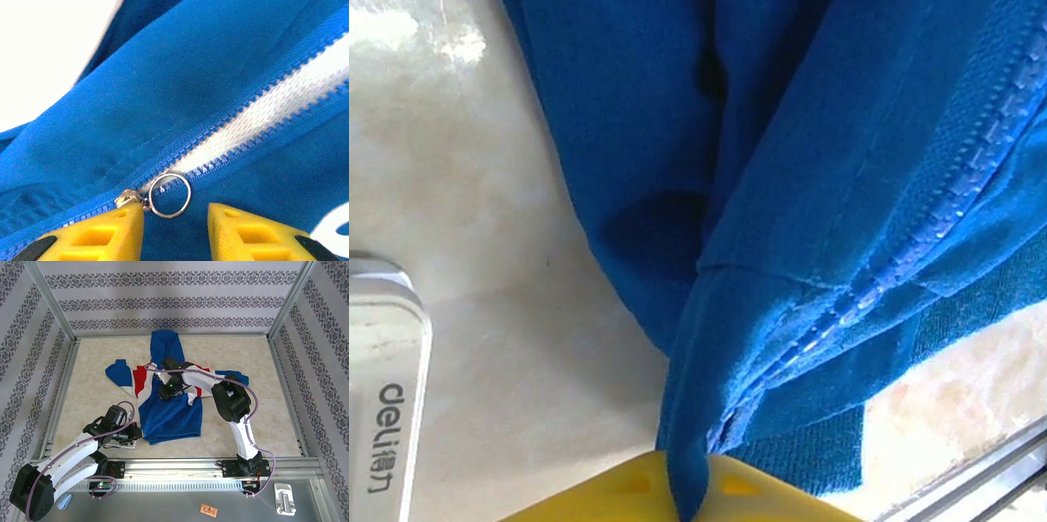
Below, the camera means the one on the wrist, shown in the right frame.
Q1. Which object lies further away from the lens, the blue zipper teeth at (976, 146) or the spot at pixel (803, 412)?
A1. Checking the blue zipper teeth at (976, 146) against the spot at pixel (803, 412), the farther from the camera turns out to be the spot at pixel (803, 412).

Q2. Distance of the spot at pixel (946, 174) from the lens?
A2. The depth of the spot at pixel (946, 174) is 86 millimeters.

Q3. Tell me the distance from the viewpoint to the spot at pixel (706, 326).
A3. In camera coordinates, the spot at pixel (706, 326) has a depth of 87 millimeters.

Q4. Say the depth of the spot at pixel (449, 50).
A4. From the lens, the spot at pixel (449, 50) is about 88 millimeters away.

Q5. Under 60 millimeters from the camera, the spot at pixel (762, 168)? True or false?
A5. false

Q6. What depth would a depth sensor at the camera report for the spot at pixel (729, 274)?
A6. The spot at pixel (729, 274) is at a depth of 88 millimeters.

